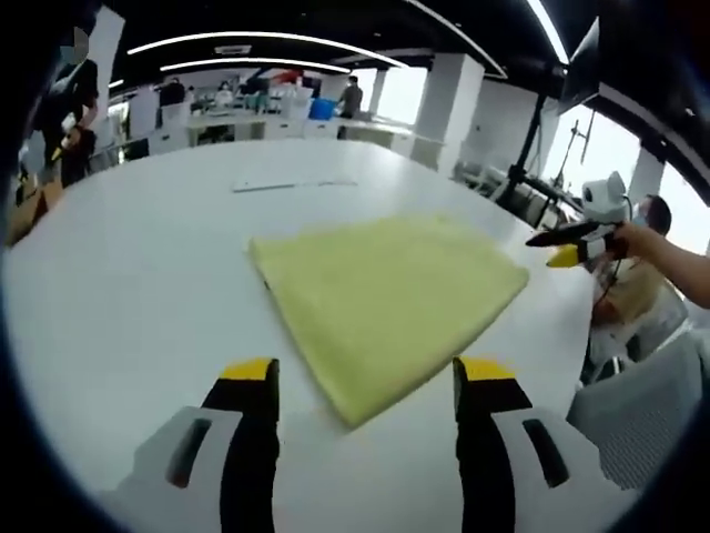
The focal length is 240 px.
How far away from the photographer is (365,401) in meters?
0.150

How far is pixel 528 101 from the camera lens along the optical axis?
292.1 cm

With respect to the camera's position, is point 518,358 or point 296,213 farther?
point 296,213

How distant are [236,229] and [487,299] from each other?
34.9cm

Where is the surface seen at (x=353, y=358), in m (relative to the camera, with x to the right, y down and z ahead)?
(-0.009, 0.077, 0.179)

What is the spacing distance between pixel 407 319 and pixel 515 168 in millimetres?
867

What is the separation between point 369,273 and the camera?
0.875ft

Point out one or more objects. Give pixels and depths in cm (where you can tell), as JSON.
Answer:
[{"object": "white table", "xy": [144, 323]}, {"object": "yellow garment", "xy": [389, 300], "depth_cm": 24.1}, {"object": "grey chair", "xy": [643, 411]}]

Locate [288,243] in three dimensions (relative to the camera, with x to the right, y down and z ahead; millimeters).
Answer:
(-93, -22, 281)

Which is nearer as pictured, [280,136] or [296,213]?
[296,213]

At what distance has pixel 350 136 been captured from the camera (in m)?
3.055

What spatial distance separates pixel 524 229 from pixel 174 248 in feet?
2.547

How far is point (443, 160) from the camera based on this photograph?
3.867 m

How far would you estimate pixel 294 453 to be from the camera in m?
0.108

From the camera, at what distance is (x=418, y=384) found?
0.167 m

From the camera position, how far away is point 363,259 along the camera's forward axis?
0.286 metres

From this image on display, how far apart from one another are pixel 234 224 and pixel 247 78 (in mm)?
6599

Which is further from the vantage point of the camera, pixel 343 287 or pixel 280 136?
pixel 280 136
